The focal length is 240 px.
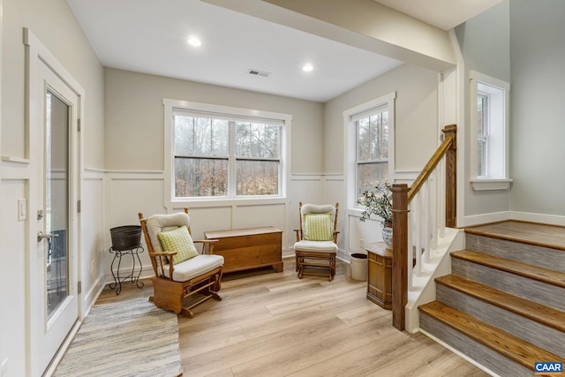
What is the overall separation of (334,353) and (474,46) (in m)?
3.14

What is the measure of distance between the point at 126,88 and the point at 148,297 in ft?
8.53

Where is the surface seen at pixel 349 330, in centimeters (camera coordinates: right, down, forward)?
(58, 124, 212)

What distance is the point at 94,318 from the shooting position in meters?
2.29

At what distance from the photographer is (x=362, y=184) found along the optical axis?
378 centimetres

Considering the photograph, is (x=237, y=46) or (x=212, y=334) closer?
(x=212, y=334)

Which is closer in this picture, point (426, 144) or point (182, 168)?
point (426, 144)

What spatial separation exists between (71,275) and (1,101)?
1.56m

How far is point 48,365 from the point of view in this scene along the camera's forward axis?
1657 millimetres

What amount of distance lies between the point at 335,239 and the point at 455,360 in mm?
1907

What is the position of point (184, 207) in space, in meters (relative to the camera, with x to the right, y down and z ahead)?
(-1.40, 0.28, 3.46)

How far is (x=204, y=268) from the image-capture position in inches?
99.4

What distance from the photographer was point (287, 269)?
3.62 metres

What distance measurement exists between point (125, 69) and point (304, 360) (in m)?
3.78

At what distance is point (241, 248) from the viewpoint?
3.33 meters

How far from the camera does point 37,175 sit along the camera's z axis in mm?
1555

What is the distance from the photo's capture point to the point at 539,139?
2625 millimetres

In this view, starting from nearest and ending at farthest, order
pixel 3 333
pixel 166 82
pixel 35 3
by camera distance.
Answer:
pixel 3 333 → pixel 35 3 → pixel 166 82

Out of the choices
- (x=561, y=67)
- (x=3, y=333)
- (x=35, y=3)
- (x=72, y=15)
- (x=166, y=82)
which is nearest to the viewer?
(x=3, y=333)

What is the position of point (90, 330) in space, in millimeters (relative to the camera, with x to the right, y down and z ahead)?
(-1661, 1229, 2104)

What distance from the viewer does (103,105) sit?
3.03 m

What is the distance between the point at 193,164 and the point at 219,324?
2271 mm
